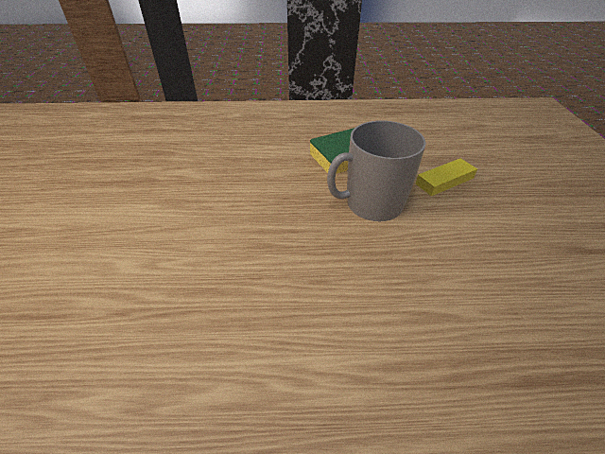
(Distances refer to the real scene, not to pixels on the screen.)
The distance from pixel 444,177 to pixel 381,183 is 14 centimeters.
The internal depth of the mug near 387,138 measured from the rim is 10 centimeters.
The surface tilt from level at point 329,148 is 0 degrees.
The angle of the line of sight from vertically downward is 46 degrees.
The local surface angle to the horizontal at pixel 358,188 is 87 degrees.
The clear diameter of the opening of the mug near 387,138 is 8 centimeters.
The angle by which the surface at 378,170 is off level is 89 degrees.
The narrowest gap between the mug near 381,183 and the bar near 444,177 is 4 centimeters.
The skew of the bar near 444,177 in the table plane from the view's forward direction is 60 degrees.
